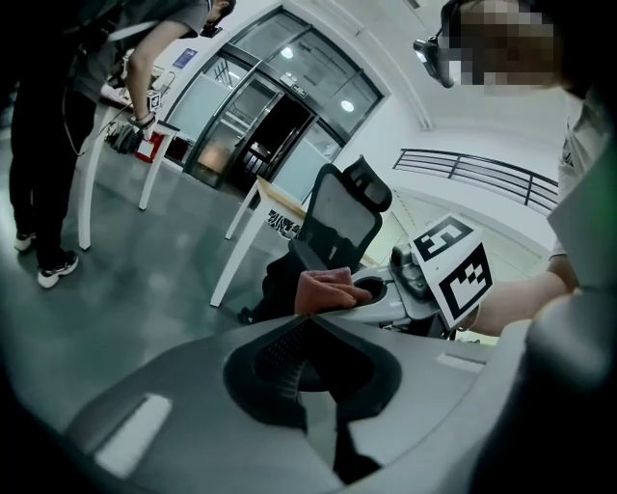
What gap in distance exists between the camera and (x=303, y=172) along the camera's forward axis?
303.3 centimetres

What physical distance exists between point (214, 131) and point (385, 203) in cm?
314.4

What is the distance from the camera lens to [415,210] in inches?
144.28

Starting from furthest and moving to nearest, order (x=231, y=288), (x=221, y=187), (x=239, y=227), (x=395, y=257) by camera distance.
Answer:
(x=221, y=187)
(x=239, y=227)
(x=231, y=288)
(x=395, y=257)

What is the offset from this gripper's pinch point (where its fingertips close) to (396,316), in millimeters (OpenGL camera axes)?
(77, -16, -9)

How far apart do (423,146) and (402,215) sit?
218.2 cm

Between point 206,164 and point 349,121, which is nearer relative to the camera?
point 206,164

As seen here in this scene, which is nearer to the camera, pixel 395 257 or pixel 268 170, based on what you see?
pixel 395 257

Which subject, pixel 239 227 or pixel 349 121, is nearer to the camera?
pixel 239 227

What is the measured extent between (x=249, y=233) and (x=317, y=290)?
0.546 metres

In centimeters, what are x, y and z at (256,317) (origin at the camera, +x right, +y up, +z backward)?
(-16.8, -24.2, -43.9)

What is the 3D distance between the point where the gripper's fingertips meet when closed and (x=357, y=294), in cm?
6.4

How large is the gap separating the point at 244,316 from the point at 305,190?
2.998 metres

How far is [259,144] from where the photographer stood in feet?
8.391

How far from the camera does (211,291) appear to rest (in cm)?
82.1

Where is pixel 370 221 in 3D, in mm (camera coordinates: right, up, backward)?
(355, 130, -787)

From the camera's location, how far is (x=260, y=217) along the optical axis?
0.606 meters

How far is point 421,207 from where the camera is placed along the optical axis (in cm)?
324.4

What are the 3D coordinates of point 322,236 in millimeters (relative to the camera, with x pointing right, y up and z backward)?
(66, 34, -655)

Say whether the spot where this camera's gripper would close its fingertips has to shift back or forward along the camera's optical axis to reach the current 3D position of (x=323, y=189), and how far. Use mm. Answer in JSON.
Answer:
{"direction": "forward", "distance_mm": 487}

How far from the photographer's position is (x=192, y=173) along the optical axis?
88.09 inches

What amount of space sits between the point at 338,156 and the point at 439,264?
11.526ft

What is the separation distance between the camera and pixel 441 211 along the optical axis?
2.658m

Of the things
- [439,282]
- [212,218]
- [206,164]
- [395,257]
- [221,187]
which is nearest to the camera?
[439,282]

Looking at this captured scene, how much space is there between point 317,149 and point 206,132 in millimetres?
2262

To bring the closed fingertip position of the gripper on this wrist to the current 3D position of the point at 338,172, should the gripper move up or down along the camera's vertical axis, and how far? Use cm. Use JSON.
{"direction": "up", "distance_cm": 37.6}

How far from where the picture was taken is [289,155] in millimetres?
2747
